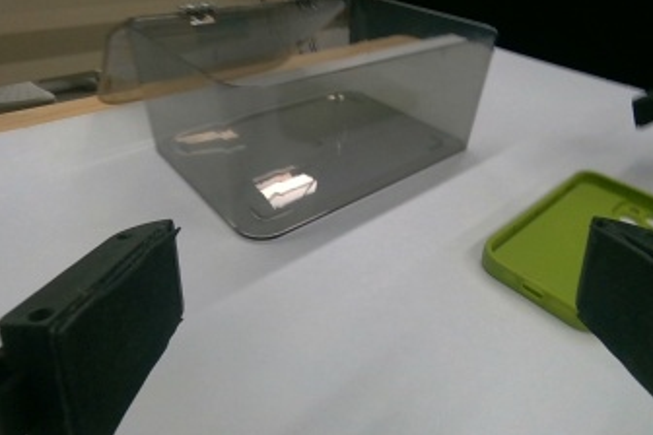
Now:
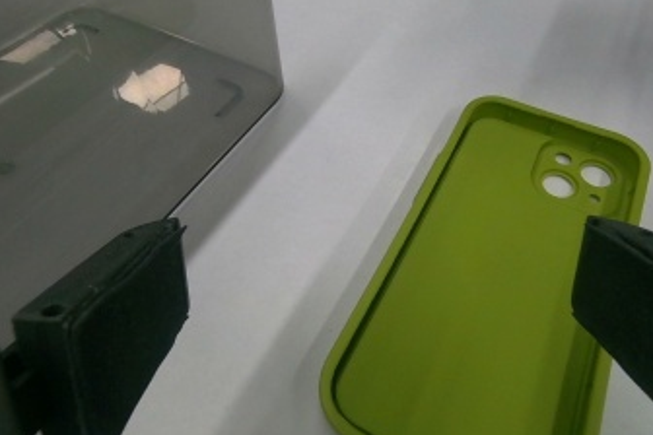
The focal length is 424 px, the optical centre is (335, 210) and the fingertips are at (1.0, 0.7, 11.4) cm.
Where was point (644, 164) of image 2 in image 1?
out of view
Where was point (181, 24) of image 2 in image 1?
[409, 108]
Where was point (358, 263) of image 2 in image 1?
[499, 224]
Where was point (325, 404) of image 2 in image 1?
[488, 252]
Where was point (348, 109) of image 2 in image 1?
[504, 164]
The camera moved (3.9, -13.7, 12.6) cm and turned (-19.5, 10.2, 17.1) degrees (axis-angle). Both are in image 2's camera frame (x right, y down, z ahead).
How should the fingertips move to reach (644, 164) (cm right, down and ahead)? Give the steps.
Match in image 1: out of view, so can't triangulate
Depth: about 16.6 cm
Right of the camera: about 12.3 cm
Down from the camera: about -1.8 cm
From the fingertips = (right, down, depth) - fingertips = (12.3, -1.8, 16.6) - (1.0, 0.7, 11.4) = (11.3, -2.5, 5.2) cm
If I closed now, would that point be between the fingertips? no
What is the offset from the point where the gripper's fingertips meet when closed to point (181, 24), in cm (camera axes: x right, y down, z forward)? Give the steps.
Match in image 1: (409, 108)
Lens distortion: small
Without the rotation = (409, 108) rotated by (19.5, -10.2, -17.1) degrees = (277, -71)
Disparity in x = 277 - 181 = 96 px
Pixels from centre = 277 - 335 = -58 px
Depth = (focal length * move right - pixels from centre * move ahead) / disparity = (424 * 3.9 - (-58) * 12.6) / 96 = (1653.6 - (-730.8)) / 96 = 2384.4 / 96 = 24.8 cm
Right of the camera: about -9.1 cm
Down from the camera: about -11.0 cm
From the fingertips = (right, down, depth) - fingertips = (-9.1, -11.0, 24.8) - (1.0, 0.7, 11.4) = (-10.1, -11.7, 13.4) cm
If I closed now, would that point be between the fingertips? no
